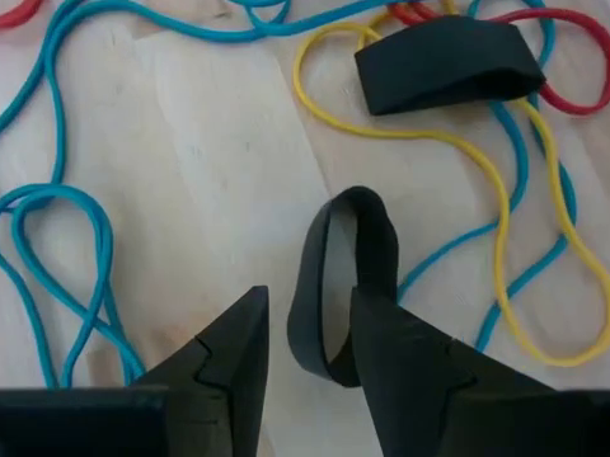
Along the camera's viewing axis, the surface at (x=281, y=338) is 0.123 meters out.
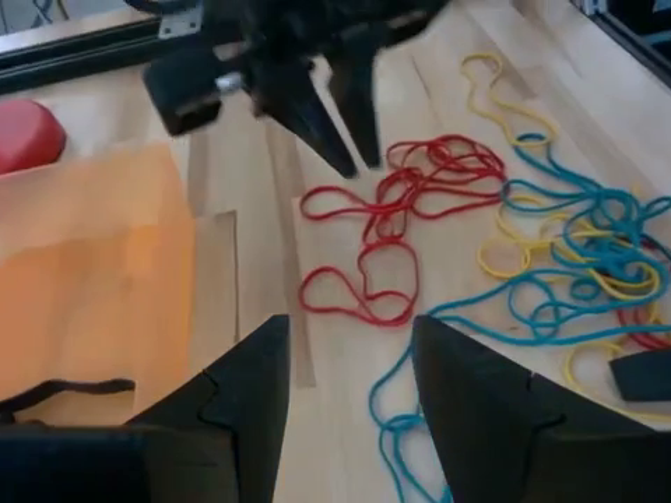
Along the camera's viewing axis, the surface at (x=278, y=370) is 0.082 meters out.
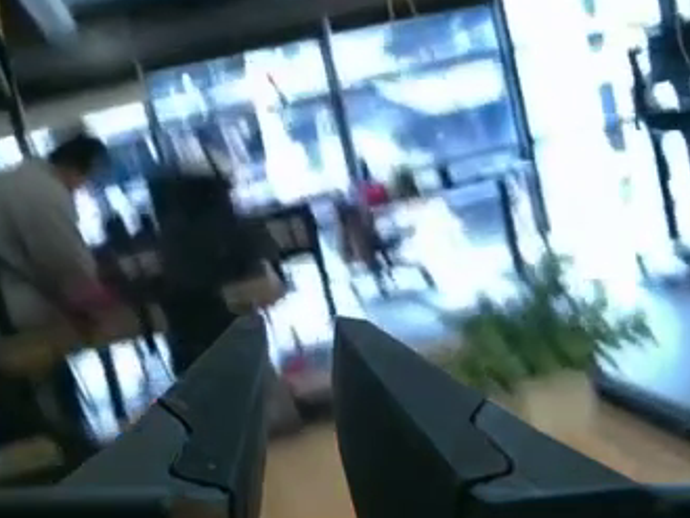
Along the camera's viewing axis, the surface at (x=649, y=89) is 3.985 meters out.
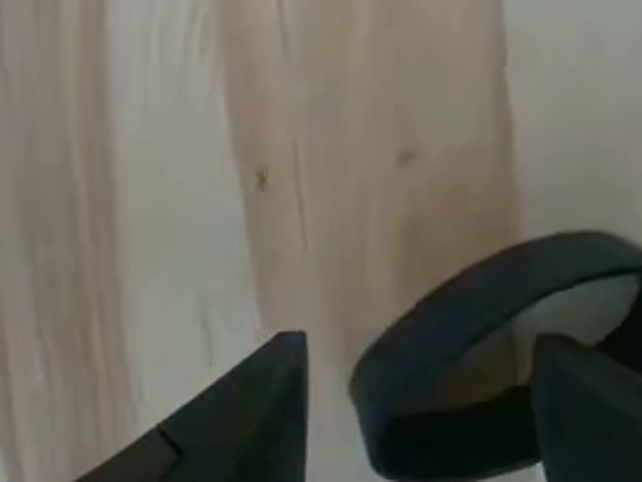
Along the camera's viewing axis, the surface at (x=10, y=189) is 0.110 meters out.
